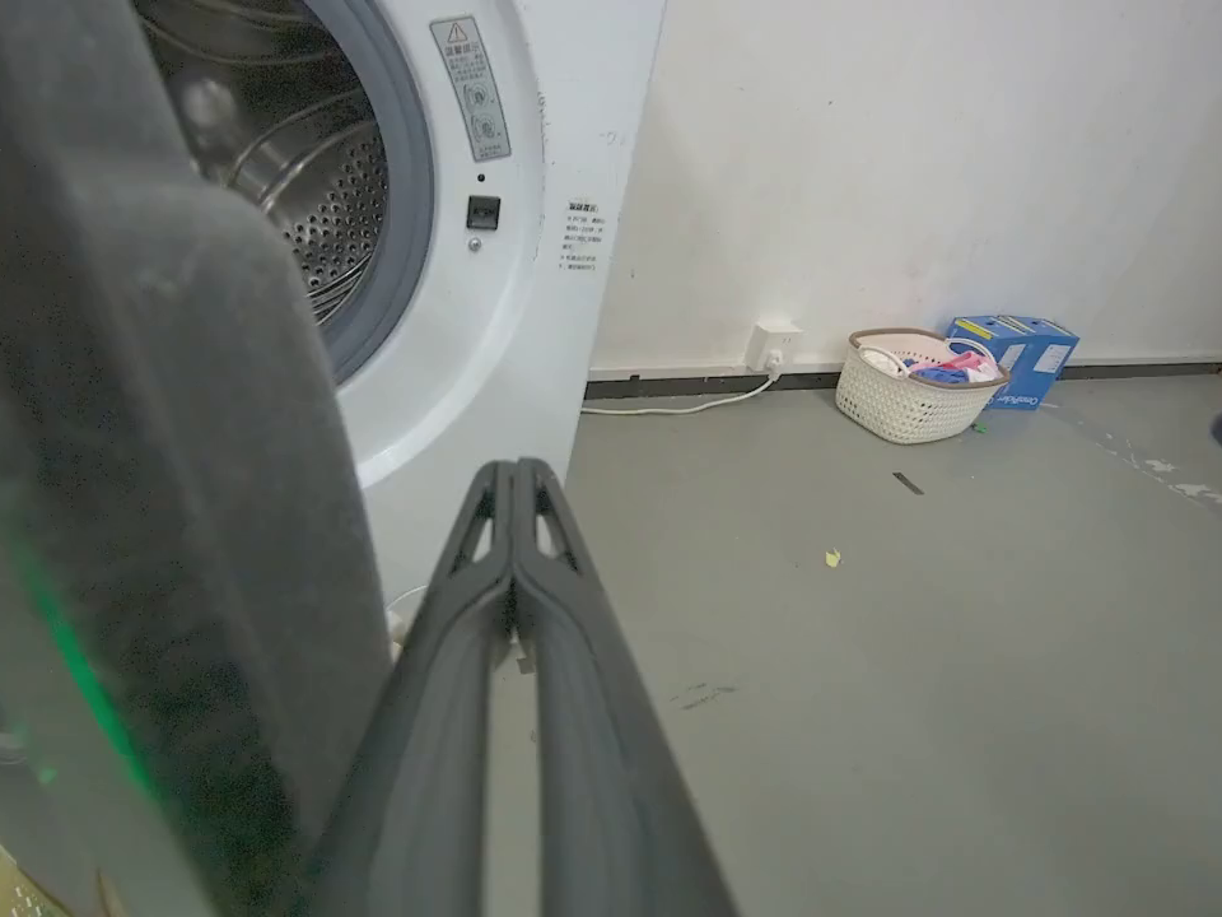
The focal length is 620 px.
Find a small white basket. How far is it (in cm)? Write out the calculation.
Location: (912, 409)
Edges: (843, 371), (986, 403)
Span in the image = sqrt((986 - 843)^2 + (403 - 371)^2) = 147 px
Real span: about 28.0 cm
Depth = focal length * real span / span in the image = 620 * 28.0 / 147 = 118.1 cm
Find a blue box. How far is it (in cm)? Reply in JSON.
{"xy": [1030, 345], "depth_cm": 127.1}
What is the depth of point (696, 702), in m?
0.683
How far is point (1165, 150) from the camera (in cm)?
119.9
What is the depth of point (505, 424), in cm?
50.0
